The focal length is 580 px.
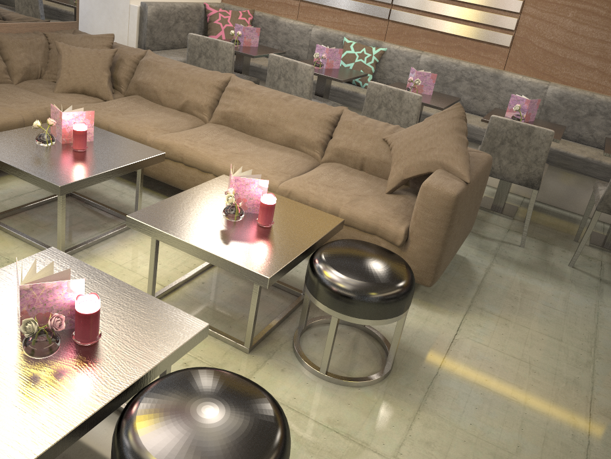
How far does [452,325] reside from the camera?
274cm

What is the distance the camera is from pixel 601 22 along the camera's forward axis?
169 inches

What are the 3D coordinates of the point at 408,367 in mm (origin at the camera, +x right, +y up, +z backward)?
(420, -559, -2404)

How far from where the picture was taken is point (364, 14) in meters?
5.09

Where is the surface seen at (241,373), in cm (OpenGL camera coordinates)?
(-24, -53, -221)

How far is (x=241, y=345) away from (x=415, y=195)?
126cm

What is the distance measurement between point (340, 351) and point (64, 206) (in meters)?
1.35

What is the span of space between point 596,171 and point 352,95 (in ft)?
6.43

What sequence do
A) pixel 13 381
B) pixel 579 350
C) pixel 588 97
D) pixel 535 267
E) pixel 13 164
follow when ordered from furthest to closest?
pixel 588 97, pixel 535 267, pixel 579 350, pixel 13 164, pixel 13 381

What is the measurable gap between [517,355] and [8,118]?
2835 millimetres

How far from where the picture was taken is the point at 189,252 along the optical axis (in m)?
2.18

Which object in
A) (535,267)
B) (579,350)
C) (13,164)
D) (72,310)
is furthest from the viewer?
(535,267)

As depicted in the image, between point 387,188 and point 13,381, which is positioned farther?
point 387,188

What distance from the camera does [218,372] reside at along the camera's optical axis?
1.55 m

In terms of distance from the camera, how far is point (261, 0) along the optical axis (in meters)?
5.52

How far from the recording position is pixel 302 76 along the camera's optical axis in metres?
3.95

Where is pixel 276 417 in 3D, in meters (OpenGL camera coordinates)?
(-0.07, -0.46, -1.45)

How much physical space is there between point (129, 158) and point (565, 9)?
11.6 ft

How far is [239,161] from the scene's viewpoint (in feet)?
10.1

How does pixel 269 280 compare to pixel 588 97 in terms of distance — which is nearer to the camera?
pixel 269 280

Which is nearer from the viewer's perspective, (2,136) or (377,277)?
(377,277)

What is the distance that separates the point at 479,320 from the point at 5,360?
6.80 ft

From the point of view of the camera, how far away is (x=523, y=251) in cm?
362
